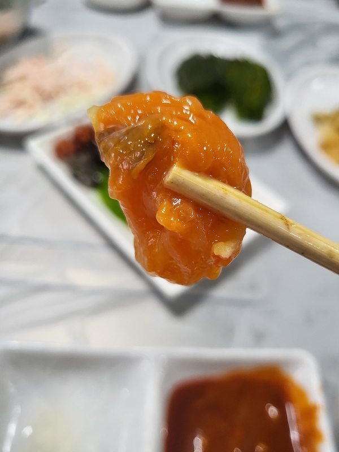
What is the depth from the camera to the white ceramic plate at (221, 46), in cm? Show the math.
Edge pixels: (152, 42), (285, 116)
Real size parallel to the image plane ≈ 15.2 cm
Apparent size = √((285 - 152)² + (116 - 42)²) = 152 px
Focal length ≈ 340 px
Distance = focal length × real size / apparent size = 340 × 15.2 / 152 = 34.0 cm
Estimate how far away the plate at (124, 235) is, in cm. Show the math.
Edge pixels: (38, 135), (187, 291)
Real size parallel to the image plane ≈ 16.4 cm
Apparent size = √((187 - 38)² + (291 - 135)²) = 216 px
Distance = focal length × real size / apparent size = 340 × 16.4 / 216 = 25.8 cm
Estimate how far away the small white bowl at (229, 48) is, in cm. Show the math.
Edge pixels: (148, 46), (284, 120)
Real size parallel to the image plane ≈ 15.4 cm
Apparent size = √((284 - 148)² + (120 - 46)²) = 155 px
Distance = focal length × real size / apparent size = 340 × 15.4 / 155 = 33.8 cm
